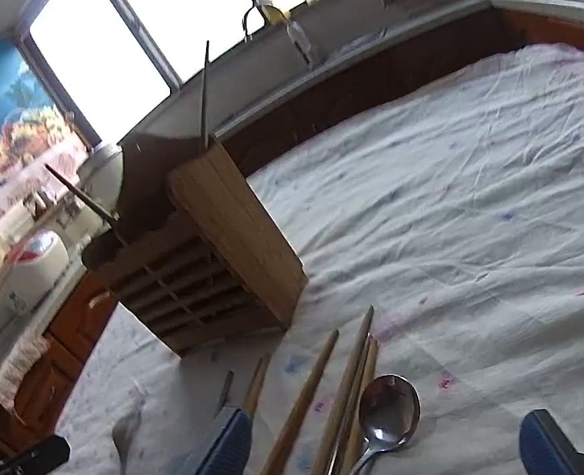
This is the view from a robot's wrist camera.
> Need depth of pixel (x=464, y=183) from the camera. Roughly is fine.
0.31 m, roughly.
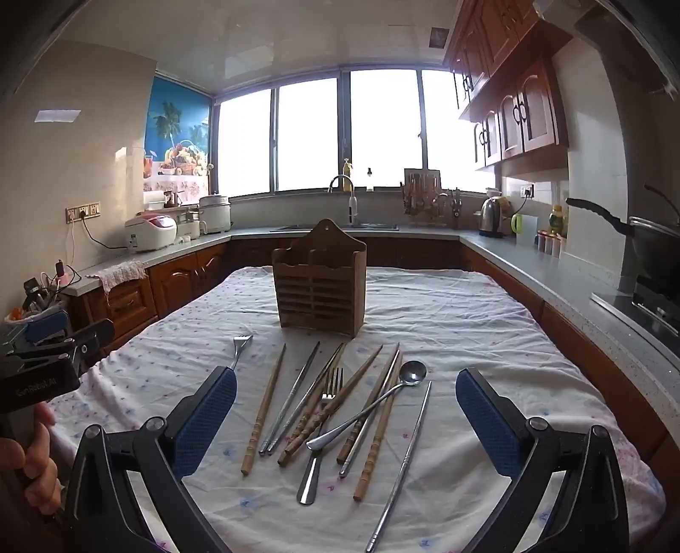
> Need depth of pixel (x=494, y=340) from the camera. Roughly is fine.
0.38 m, roughly.
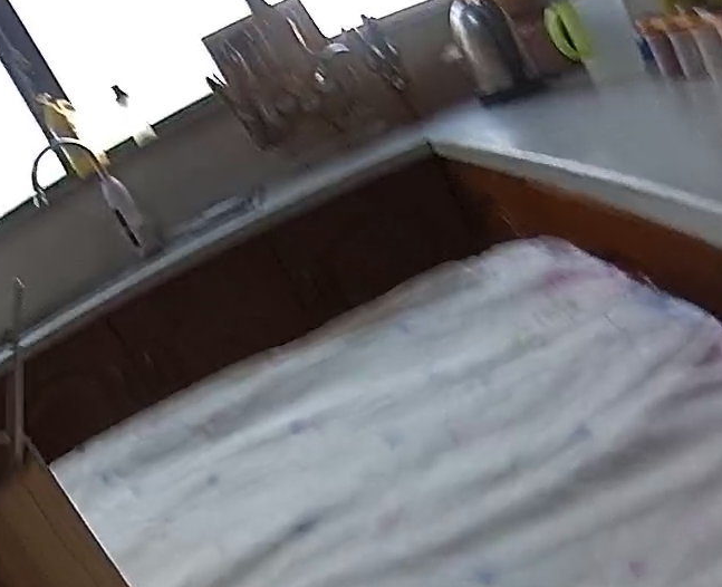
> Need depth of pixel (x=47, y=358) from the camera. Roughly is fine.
1.29 m, roughly.
